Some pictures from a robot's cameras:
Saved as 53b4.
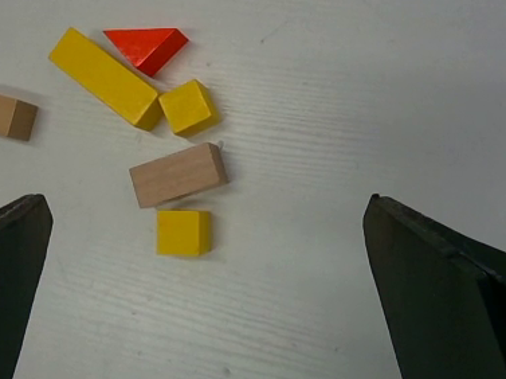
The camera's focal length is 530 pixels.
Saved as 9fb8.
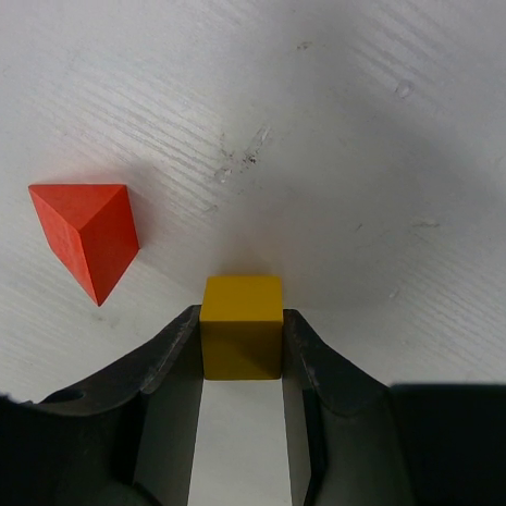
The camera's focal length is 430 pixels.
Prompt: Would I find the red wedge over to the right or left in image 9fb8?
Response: Left.

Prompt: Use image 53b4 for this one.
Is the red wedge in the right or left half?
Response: Left.

